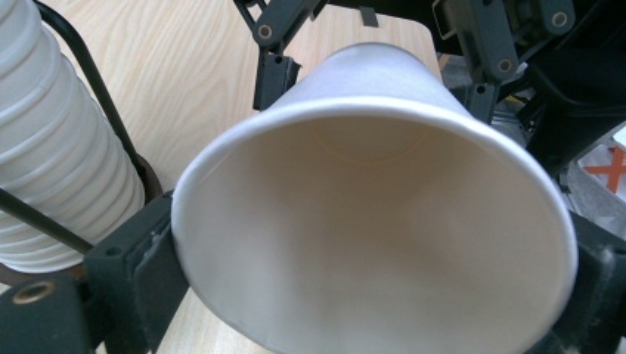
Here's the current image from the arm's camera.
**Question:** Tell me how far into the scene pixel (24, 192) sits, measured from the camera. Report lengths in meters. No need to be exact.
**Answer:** 0.13 m.

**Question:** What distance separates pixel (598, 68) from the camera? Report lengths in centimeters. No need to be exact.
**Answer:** 37 cm.

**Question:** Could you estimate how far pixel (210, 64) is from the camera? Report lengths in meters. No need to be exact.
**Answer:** 0.34 m.

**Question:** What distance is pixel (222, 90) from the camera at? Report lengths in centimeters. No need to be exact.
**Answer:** 31 cm.

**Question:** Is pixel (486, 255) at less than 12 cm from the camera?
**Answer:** Yes.

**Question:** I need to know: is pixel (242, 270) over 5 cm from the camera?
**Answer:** Yes.

